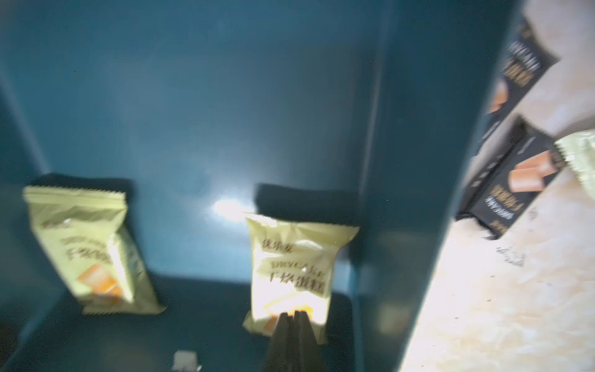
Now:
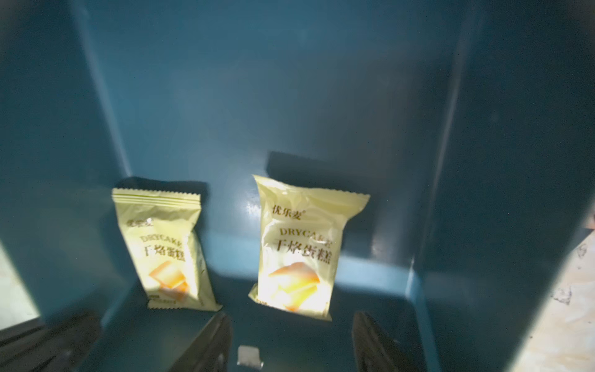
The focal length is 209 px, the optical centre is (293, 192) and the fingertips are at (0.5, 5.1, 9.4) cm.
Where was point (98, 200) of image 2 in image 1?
[8, 199]
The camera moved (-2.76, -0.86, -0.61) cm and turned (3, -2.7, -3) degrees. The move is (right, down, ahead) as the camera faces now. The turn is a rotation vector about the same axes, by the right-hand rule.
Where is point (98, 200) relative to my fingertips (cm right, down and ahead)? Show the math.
Match in image 1: (8, 199)
Lens distortion: small
Corrected for the turn = (8, 199) rotated by (-3, 2.7, 3) degrees = (34, 195)
Disparity in x = 34 - 98 = -64 px
Pixels from centre = 34 - 293 = -259 px
Depth = (focal length * move right - pixels from centre * move ahead) / disparity = (209 * (-2.76) - (-259) * (-0.61)) / (-64) = (-576.84 - 157.99) / (-64) = -734.83 / (-64) = 11.5 cm
Right of the camera = (x - centre x) * depth / focal length = (98 - 293) * 11.5 / 209 = -10.7 cm
Down from the camera = (y - centre y) * depth / focal length = (200 - 192) * 11.5 / 209 = 0.4 cm
Offset = (right, down, depth) - fingertips = (-10.7, 0.4, 11.5) - (0.5, 5.1, 9.4) = (-11.2, -4.7, 2.1) cm
Between the fingers? no
